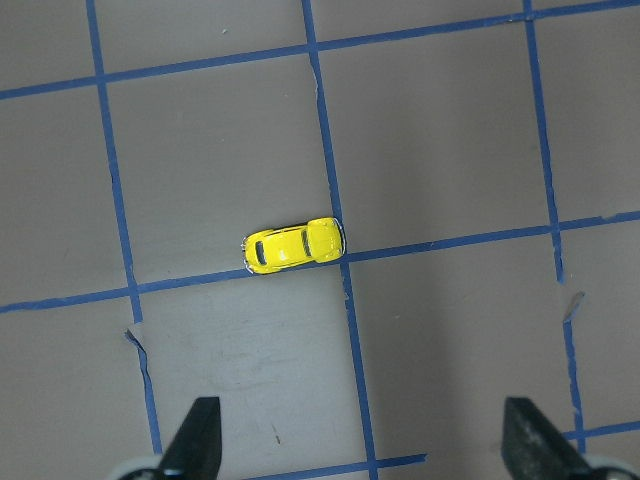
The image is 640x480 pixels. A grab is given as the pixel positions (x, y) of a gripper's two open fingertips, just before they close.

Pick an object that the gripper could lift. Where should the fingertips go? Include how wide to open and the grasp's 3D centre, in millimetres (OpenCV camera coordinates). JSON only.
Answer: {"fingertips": [[289, 218], [300, 273]], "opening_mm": 62, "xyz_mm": [-32, 7, 513]}

